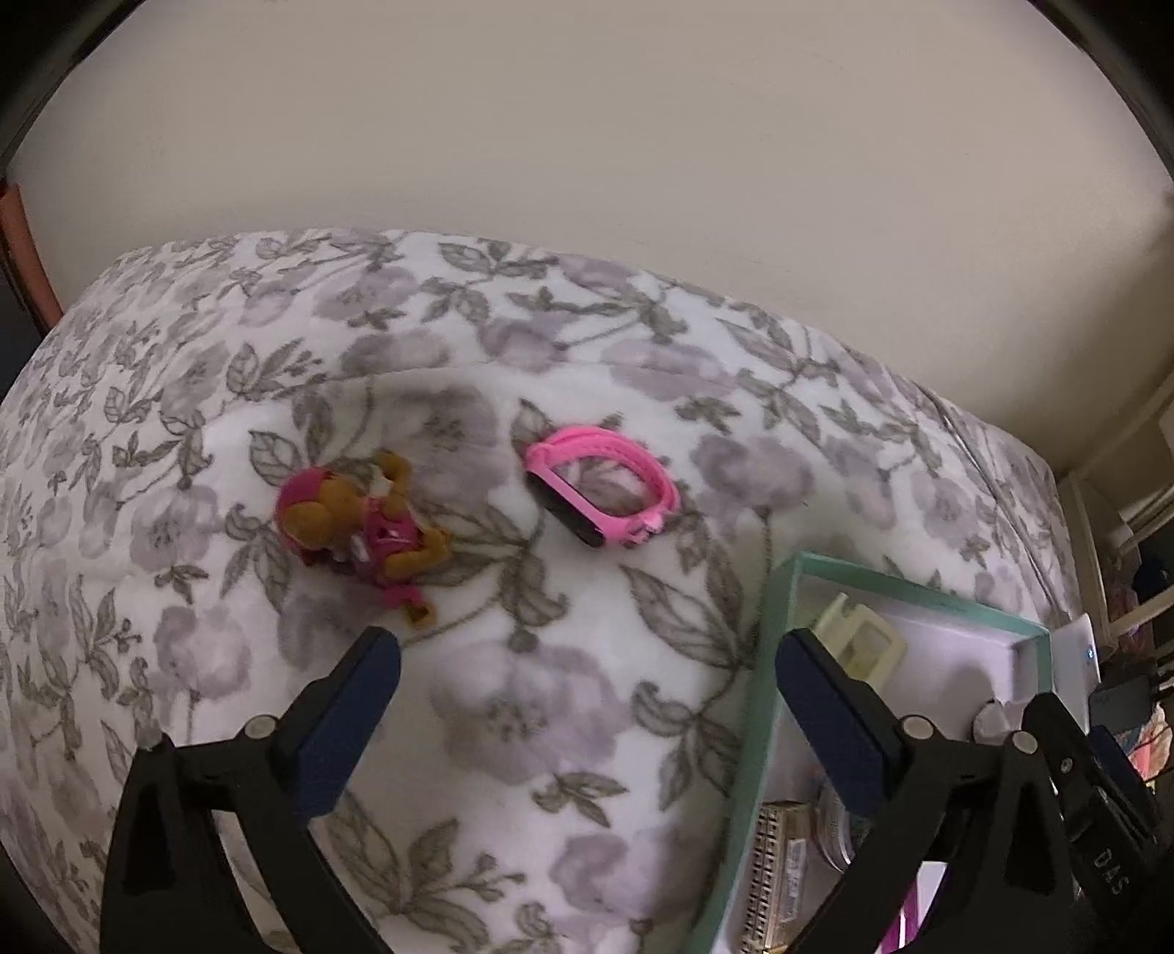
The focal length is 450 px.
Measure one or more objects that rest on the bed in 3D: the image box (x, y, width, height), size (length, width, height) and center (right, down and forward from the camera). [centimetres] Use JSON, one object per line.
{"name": "pink brown toy figure", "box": [276, 451, 174, 176], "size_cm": [7.3, 5.3, 3.6], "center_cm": [-8.5, 1.9, 16.5]}
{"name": "pink fitness band", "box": [525, 426, 155, 121], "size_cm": [6.3, 5.4, 1.7], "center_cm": [0.8, 0.3, 19.9]}

